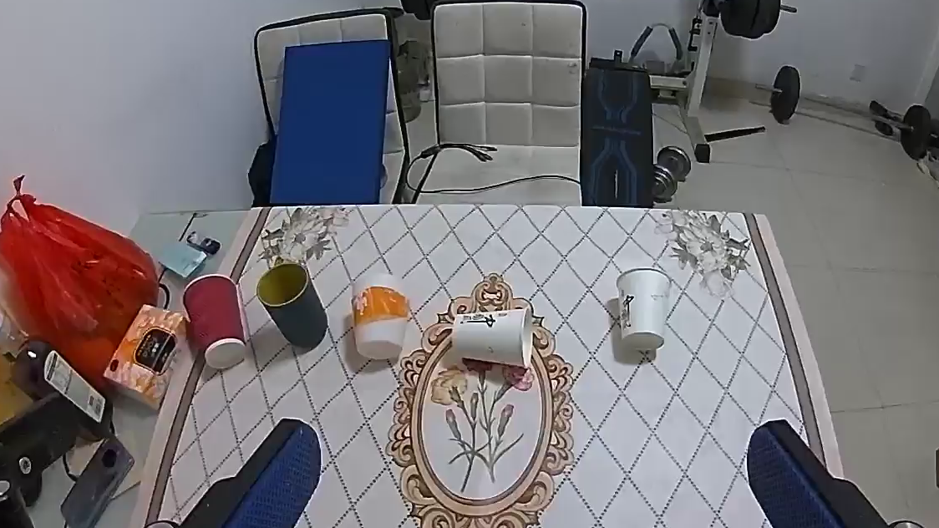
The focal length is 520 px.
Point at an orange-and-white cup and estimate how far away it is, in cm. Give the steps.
Pixel: (381, 309)
Opposite edges: (380, 271), (380, 359)
Size in the image = 359 - 271 = 88 px
True size: about 11.0 cm
Distance = focal length * true size / size in the image = 520 * 11.0 / 88 = 65.0 cm
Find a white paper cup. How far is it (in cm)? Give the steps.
Pixel: (646, 286)
Opposite edges: (644, 268), (644, 351)
Size in the image = 351 - 268 = 83 px
True size: about 10.4 cm
Distance = focal length * true size / size in the image = 520 * 10.4 / 83 = 65.2 cm
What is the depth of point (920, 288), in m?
1.65
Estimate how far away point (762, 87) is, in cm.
240.8
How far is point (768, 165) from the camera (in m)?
2.10
